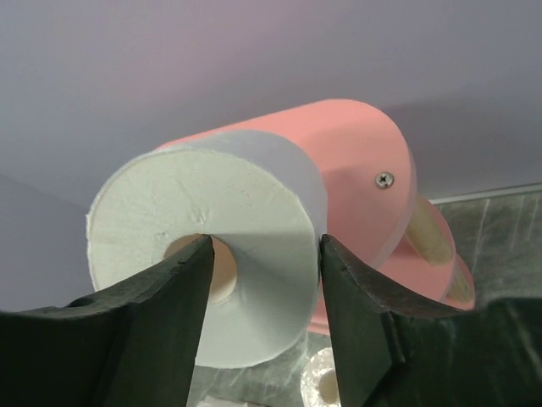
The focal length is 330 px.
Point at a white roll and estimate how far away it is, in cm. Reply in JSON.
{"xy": [246, 188], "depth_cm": 12.3}
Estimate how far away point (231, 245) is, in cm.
13.3
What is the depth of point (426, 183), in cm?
54.7
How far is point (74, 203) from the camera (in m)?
0.807
